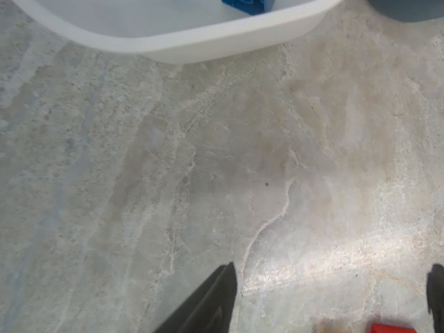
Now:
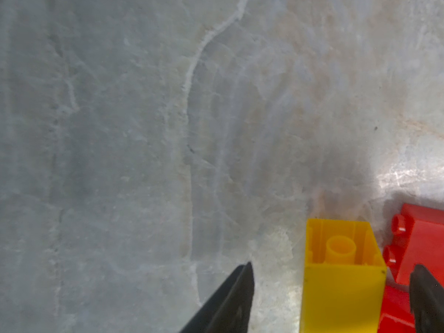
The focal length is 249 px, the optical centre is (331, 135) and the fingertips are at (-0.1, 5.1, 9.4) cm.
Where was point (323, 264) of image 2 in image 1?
out of view
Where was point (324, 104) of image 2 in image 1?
[326, 262]
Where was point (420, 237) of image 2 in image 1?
out of view
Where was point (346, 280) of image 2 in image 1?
out of view
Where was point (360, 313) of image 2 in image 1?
out of view
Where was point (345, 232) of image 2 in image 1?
out of view
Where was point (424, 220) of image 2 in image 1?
out of view
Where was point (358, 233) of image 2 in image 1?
out of view
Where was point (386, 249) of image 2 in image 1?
out of view
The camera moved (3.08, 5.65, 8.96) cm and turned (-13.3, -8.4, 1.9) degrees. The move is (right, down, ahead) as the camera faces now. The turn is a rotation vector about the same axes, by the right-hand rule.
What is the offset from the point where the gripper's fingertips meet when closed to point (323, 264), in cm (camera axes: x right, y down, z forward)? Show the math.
Match in image 1: out of view, so can't triangulate
Estimated depth ≈ 9.4 cm
Right of the camera ≈ -0.3 cm
Down from the camera ≈ 4.6 cm
Offset = (right, down, depth) − fingertips = (-0.3, 4.6, 9.4) − (-0.1, 5.1, 9.4) = (-0.2, -0.5, 0.0) cm
Between the fingers? yes
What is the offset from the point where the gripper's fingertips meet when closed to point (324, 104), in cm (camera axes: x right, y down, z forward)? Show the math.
Match in image 1: (326, 262)
Lens distortion: small, but non-square pixels can throw off triangulation
Estimated depth ≈ 11.2 cm
Right of the camera = (x − centre x) × depth ÷ focal length = (324 − 331) × 11.2 ÷ 249 = -0.3 cm
Down from the camera = (y − centre y) × depth ÷ focal length = (104 − 135) × 11.2 ÷ 249 = -1.4 cm
Offset = (right, down, depth) − fingertips = (-0.3, -1.4, 11.2) − (-0.1, 5.1, 9.4) = (-0.2, -6.5, 1.8) cm
Between the fingers? no
